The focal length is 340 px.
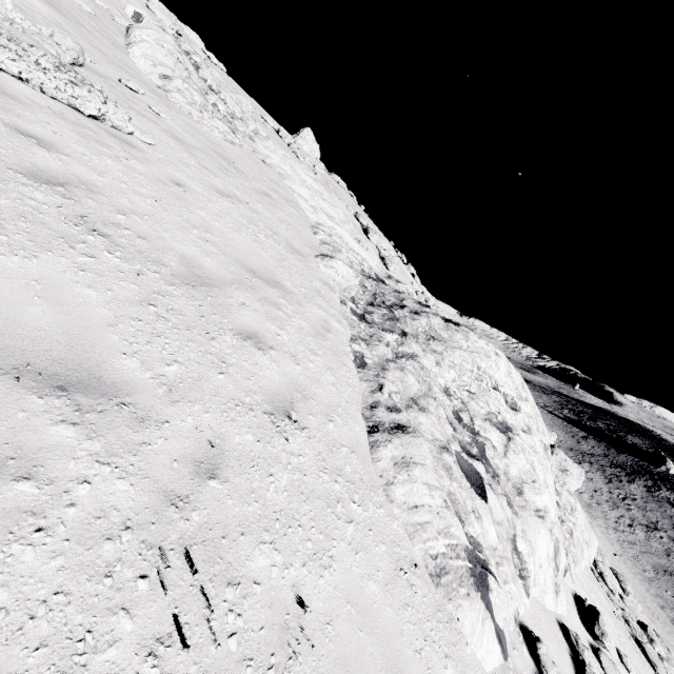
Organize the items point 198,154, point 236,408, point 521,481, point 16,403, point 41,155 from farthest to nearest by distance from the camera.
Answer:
point 198,154, point 521,481, point 41,155, point 236,408, point 16,403

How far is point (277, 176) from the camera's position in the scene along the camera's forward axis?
535 inches

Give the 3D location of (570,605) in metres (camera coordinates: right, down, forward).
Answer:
(5.45, 6.26, 7.87)

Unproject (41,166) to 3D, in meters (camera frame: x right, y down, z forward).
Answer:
(-3.97, -2.28, 4.52)

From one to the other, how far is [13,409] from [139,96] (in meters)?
10.2

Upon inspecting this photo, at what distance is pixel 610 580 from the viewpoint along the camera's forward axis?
630 inches

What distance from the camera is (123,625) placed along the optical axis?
6.84 feet

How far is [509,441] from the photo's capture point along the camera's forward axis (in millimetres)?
8055

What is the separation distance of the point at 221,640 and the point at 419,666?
2.27m

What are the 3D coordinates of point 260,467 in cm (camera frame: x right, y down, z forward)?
(-81, 137, 355)

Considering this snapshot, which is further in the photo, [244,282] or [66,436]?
[244,282]

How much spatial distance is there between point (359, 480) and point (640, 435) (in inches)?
3454

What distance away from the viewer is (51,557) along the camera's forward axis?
2045mm

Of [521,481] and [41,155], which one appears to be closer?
[41,155]

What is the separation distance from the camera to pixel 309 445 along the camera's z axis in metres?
4.29

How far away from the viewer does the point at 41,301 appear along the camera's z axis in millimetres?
3135

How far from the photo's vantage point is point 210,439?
333cm

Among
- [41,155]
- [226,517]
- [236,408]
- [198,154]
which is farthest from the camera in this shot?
[198,154]

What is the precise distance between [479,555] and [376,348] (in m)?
4.17

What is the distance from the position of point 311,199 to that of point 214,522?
14.0m

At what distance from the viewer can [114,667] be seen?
1.95 metres

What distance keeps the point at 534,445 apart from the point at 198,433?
344 inches

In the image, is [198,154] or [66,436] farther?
[198,154]
